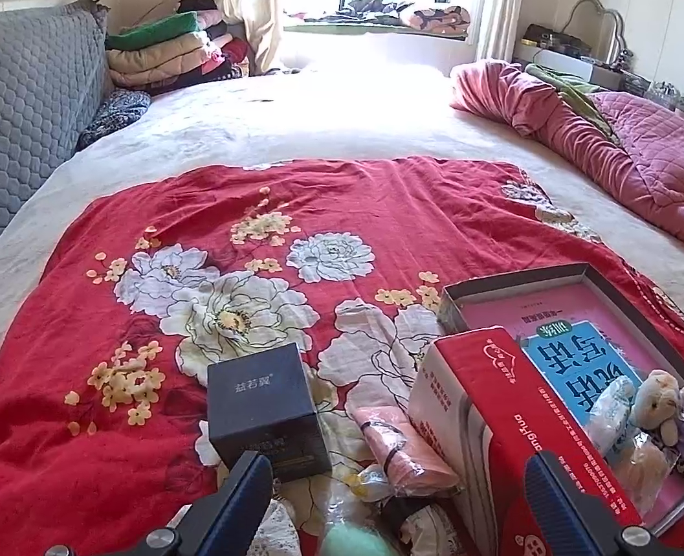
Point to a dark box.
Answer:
(266, 412)

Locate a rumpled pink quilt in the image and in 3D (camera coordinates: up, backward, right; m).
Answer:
(664,182), at (0.246, -0.634, 0.673)

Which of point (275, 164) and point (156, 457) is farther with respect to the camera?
point (275, 164)

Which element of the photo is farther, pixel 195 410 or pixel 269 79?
pixel 269 79

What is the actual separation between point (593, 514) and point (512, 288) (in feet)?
1.27

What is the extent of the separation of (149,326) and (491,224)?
1.533 ft

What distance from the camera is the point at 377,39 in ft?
8.48

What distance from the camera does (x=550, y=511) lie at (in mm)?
79

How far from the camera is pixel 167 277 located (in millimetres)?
475

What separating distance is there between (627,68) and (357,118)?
2537 mm

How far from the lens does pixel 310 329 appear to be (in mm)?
388

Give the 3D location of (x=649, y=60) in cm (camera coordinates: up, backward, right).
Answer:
(168.8, -186.1, 200.5)

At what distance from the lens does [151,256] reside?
50.9cm

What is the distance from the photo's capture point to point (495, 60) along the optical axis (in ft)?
3.47

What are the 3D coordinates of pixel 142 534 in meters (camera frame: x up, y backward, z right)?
(-0.180, -0.226, -0.160)

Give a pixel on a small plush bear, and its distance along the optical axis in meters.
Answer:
(661,406), 0.253 meters

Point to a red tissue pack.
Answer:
[525, 448]

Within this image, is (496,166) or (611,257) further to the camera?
(496,166)

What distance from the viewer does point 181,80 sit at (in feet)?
5.17

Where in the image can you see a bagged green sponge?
(360, 555)

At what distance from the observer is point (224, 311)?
41.2 centimetres

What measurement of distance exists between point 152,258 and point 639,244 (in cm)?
78.8

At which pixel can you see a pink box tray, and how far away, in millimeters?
[541, 279], 434 millimeters
